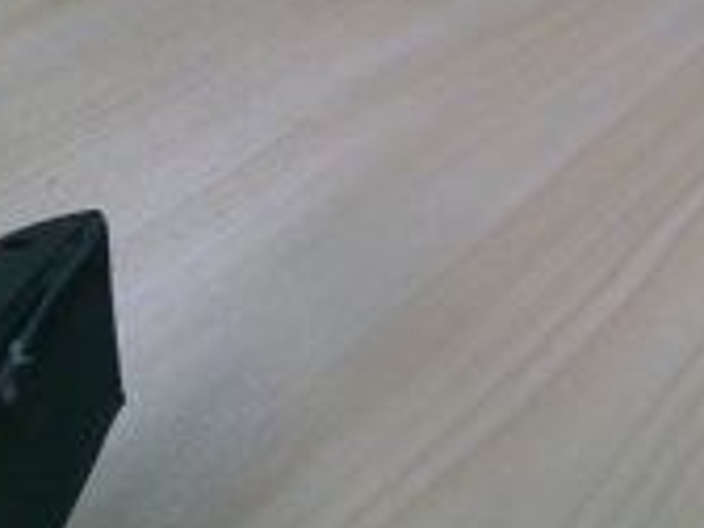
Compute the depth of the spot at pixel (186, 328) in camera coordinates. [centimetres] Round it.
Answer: about 15cm
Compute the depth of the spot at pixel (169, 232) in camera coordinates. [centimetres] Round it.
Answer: about 16cm
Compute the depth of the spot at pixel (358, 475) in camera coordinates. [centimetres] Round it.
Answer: about 15cm
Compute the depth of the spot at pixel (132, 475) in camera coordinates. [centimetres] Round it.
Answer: about 14cm
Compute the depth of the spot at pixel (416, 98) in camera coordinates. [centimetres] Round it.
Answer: about 18cm
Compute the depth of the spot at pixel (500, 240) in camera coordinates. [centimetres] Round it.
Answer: about 18cm
